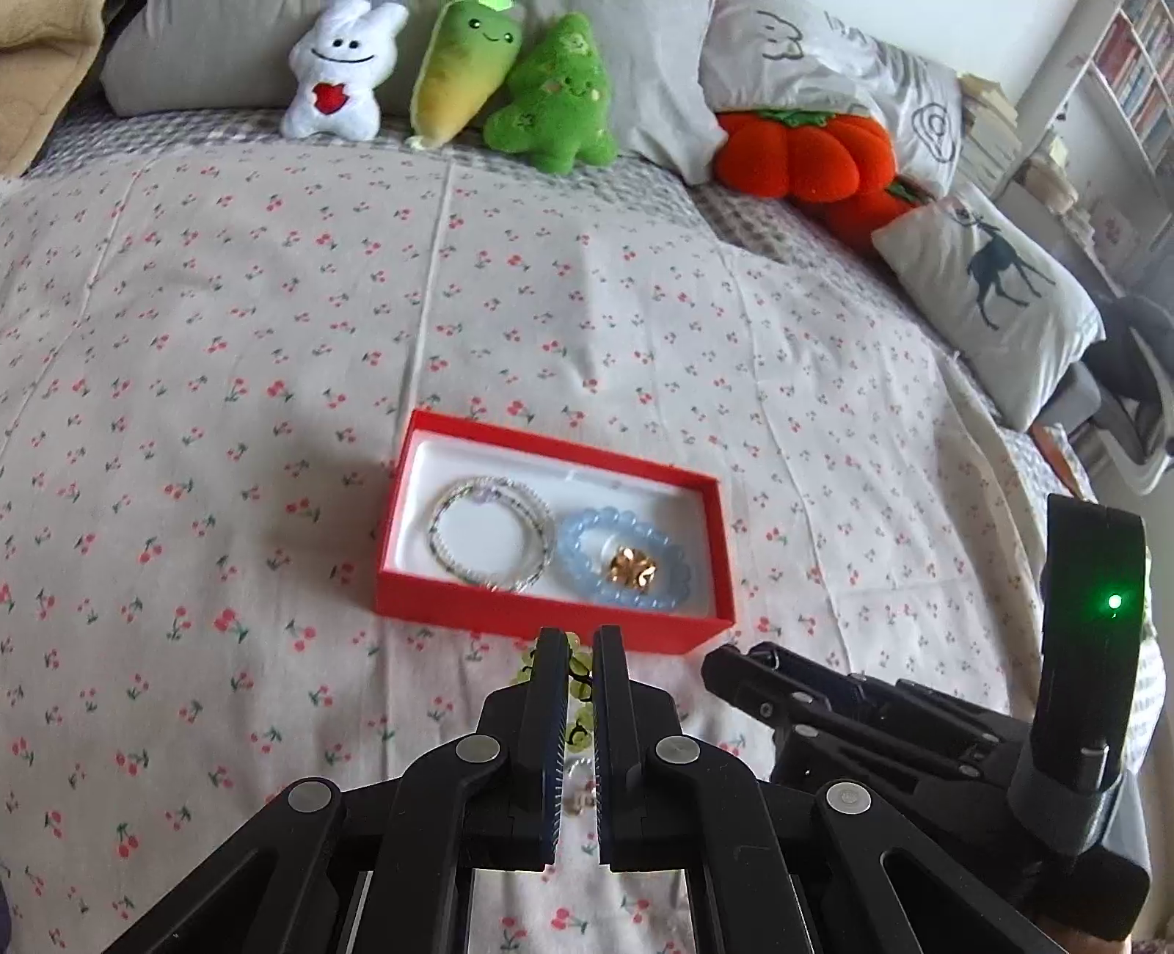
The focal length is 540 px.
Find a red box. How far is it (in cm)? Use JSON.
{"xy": [417, 597], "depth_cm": 23.5}
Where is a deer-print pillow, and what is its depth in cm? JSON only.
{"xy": [1000, 299], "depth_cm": 61.4}
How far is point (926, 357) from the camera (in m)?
0.57
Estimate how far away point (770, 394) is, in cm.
47.5
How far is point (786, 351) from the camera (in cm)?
50.1
